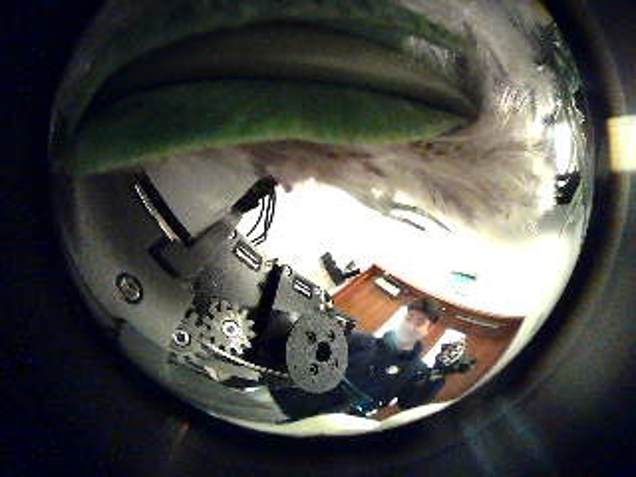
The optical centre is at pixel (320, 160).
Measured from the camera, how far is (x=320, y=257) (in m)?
1.22

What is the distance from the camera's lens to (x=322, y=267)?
1.21m
